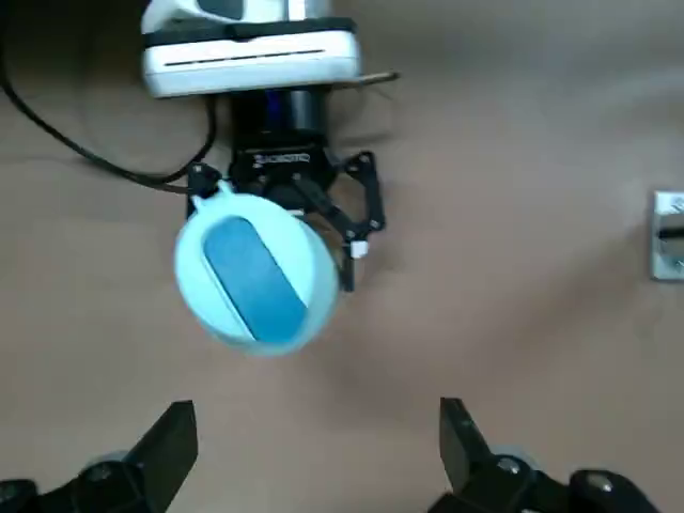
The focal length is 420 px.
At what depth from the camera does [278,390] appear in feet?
1.18

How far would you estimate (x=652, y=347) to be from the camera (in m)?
0.38

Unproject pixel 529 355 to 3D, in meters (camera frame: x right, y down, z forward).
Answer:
(0.170, 0.089, 0.376)

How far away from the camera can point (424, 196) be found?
37.2 cm

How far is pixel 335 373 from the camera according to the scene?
1.193ft

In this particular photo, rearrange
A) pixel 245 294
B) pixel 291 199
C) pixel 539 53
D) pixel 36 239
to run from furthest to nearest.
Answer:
pixel 539 53 > pixel 36 239 > pixel 291 199 > pixel 245 294

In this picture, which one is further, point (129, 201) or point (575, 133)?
point (575, 133)

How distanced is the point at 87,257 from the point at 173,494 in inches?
11.46

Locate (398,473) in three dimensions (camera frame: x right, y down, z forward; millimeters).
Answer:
(49, 192, 366)

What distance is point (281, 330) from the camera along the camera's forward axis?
15.1 centimetres

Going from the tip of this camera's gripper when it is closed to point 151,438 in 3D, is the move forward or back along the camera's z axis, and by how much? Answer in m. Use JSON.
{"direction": "back", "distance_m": 0.042}

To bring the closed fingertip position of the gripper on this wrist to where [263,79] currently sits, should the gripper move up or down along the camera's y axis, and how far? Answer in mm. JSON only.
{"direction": "up", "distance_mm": 152}

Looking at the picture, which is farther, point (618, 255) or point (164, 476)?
point (618, 255)

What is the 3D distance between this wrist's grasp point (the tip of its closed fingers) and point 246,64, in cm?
17.7

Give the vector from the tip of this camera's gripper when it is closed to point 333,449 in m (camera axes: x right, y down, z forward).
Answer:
(0.000, 0.114, 0.207)

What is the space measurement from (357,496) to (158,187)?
321 millimetres

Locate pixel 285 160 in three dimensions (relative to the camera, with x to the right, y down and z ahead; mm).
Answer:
(-42, -71, 303)

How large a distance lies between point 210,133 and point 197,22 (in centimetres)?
12.4

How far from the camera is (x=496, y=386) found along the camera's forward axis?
374 millimetres

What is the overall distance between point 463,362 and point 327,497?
0.17 m

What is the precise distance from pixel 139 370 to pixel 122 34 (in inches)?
11.39

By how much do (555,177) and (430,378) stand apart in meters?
0.22

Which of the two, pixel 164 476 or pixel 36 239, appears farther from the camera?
pixel 36 239

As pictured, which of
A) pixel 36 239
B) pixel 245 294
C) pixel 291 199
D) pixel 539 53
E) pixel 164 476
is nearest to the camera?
pixel 164 476

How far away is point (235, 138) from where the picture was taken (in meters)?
0.30

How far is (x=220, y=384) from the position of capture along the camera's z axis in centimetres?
35.6

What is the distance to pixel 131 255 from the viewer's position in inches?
13.86
